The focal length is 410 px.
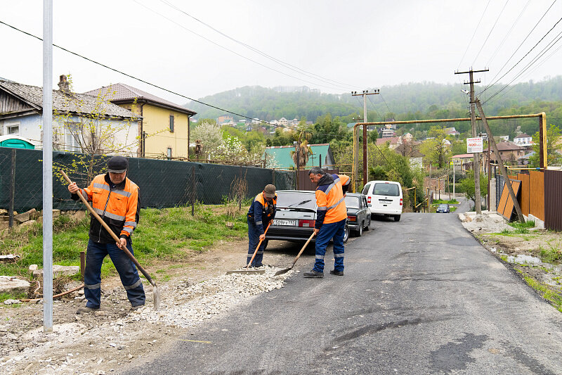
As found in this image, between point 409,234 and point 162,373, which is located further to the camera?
point 409,234

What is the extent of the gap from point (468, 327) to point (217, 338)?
9.08 feet

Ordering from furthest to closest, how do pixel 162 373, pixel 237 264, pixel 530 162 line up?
1. pixel 530 162
2. pixel 237 264
3. pixel 162 373

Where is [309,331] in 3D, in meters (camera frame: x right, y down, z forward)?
(0.31, 1.56, 4.45)

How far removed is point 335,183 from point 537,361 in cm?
437

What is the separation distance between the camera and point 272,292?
20.5 feet

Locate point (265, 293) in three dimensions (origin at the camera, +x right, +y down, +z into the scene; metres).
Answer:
(-0.24, 1.60, 6.16)

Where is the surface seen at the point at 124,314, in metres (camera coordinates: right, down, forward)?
(-1.93, 1.57, 5.05)

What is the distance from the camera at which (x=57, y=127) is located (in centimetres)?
1048

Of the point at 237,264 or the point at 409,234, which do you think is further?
the point at 409,234

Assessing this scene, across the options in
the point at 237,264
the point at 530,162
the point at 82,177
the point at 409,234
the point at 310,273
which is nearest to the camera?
the point at 310,273

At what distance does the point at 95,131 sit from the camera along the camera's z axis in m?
10.1

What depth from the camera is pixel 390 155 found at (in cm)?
4462

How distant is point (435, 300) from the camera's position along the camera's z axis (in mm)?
5672

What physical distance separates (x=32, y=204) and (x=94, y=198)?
5.02 m

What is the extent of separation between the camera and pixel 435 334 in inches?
170

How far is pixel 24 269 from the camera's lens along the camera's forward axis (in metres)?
6.73

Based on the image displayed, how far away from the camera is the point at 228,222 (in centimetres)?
1334

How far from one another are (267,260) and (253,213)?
197cm

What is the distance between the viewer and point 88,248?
16.9 ft

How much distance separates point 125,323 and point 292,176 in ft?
64.6

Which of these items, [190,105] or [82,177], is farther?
[190,105]

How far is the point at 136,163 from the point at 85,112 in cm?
217
